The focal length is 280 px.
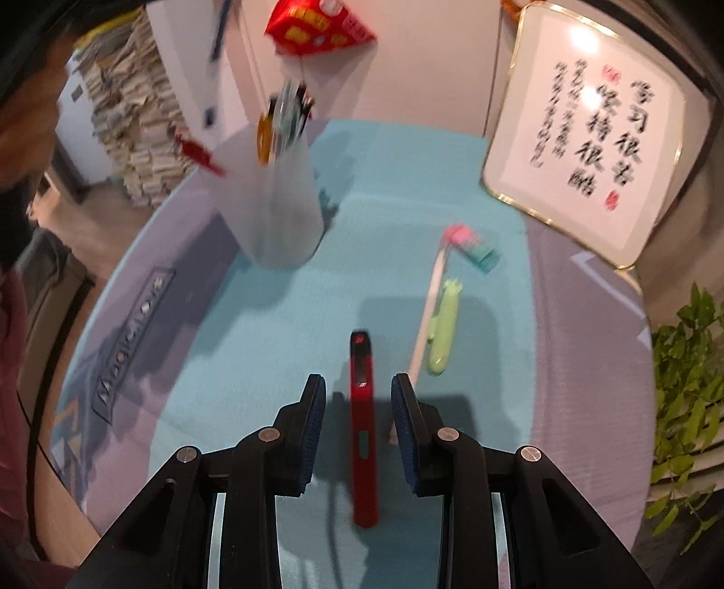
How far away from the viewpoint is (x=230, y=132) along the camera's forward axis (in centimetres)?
55.9

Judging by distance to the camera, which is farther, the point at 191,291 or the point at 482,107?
the point at 482,107

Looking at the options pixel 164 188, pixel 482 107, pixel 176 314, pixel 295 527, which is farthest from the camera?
pixel 164 188

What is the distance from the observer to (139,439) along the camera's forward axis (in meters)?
0.15

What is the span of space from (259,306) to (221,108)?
0.63 meters

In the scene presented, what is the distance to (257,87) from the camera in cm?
48.3

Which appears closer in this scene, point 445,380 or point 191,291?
point 445,380

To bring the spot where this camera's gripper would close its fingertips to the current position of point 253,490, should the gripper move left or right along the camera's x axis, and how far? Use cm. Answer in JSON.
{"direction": "left", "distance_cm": 2.8}

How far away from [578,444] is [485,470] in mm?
142

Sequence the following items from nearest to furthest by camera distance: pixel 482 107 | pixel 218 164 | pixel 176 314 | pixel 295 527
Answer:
pixel 295 527 → pixel 218 164 → pixel 176 314 → pixel 482 107

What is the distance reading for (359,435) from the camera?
14.5 cm

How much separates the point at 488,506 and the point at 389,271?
0.17 m

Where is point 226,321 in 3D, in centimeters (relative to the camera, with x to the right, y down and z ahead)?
(-10.1, 0.9, 19.5)

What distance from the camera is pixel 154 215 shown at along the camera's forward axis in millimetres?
276

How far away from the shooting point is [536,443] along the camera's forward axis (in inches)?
5.36

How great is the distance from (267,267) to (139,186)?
146.7 cm

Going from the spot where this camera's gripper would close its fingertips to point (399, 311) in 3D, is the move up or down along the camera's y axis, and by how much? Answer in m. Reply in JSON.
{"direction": "up", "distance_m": 0.035}

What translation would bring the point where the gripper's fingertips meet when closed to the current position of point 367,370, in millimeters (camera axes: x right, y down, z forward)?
(3, 0, 34)

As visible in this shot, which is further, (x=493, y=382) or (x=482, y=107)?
(x=482, y=107)

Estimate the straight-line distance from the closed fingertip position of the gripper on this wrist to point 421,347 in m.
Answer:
0.06

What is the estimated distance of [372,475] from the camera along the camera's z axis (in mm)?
135

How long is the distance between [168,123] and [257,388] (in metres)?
1.04

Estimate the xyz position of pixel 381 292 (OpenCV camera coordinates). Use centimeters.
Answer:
(1.5, -1.2, 19.7)

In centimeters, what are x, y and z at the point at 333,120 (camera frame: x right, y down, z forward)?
(-3.9, -28.1, 34.6)

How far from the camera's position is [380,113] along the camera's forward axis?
0.49m

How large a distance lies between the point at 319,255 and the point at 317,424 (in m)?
0.15

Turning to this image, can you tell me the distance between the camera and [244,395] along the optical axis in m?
0.17
